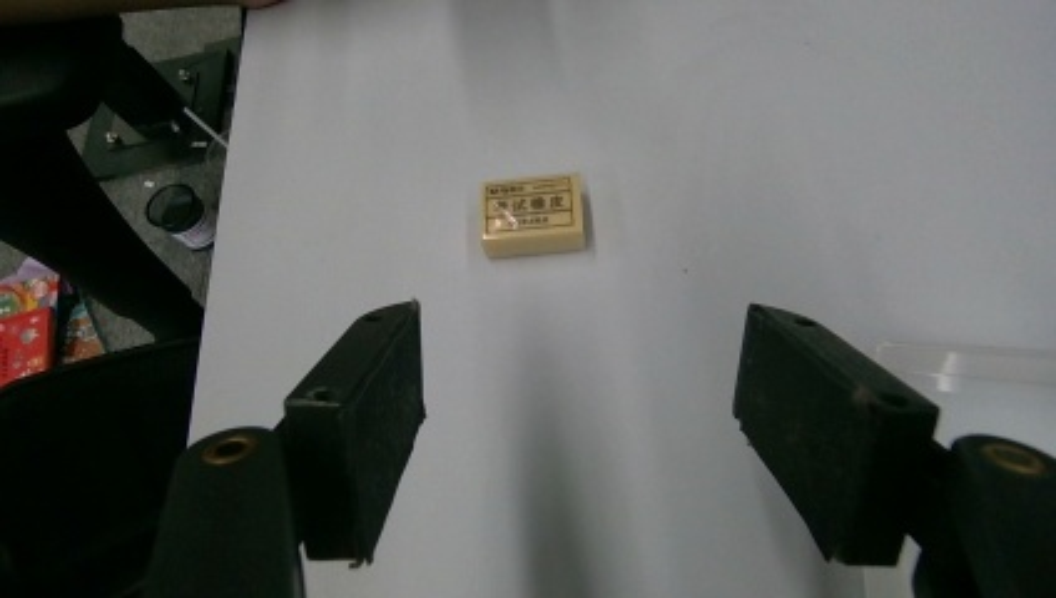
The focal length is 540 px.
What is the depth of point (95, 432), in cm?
28.0
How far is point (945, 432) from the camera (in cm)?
14.2
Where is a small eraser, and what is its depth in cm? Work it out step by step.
Position in the image: (529, 205)
Edge pixels: (482, 220), (581, 211)
Size in the image = sqrt((581 - 482)**2 + (220 - 211)**2) = 99 px
Real size ~ 3.1 cm
Distance = focal length * real size / size in the image = 540 * 3.1 / 99 = 16.9 cm
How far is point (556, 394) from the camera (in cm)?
15.9
